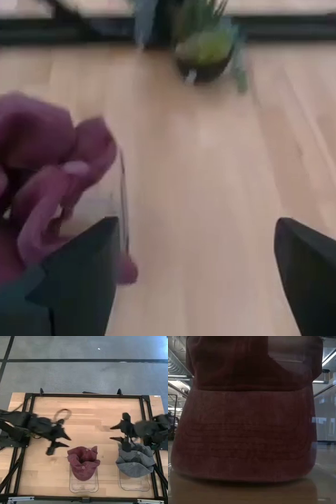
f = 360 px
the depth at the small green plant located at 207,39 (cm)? 56.8
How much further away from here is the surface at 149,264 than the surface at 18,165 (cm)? 11.9
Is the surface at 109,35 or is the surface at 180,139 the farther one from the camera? surface at 109,35
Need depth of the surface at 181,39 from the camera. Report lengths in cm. 58.5
